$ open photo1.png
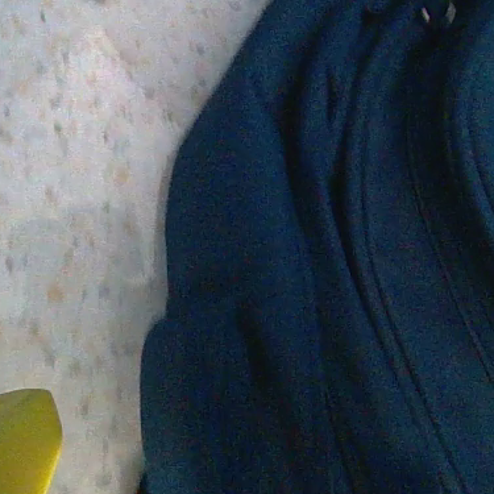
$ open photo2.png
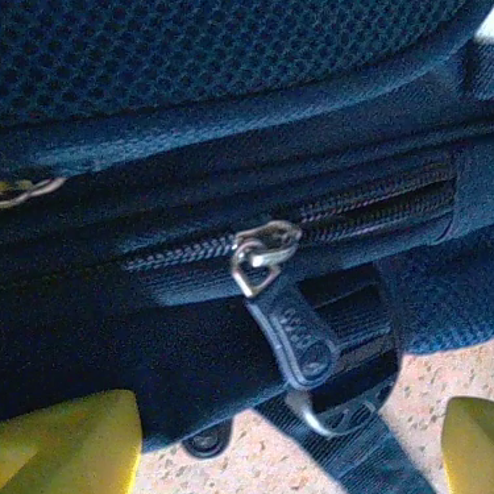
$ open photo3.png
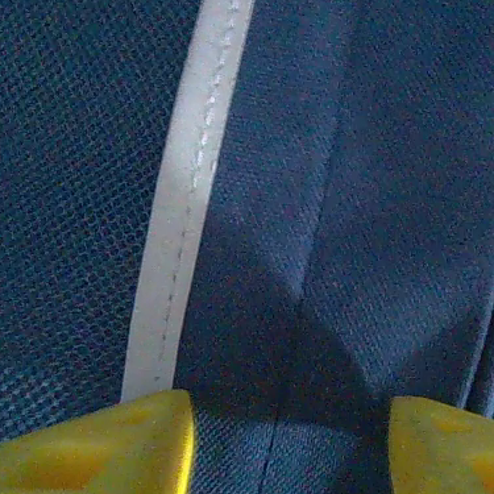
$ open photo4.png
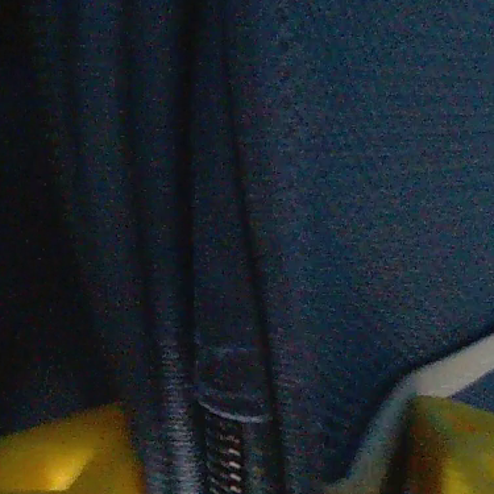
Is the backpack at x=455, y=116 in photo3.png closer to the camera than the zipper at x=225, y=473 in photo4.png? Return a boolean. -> false
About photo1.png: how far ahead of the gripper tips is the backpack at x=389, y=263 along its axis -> 0.075 meters
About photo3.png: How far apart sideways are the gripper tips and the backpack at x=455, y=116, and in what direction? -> right 0.032 meters
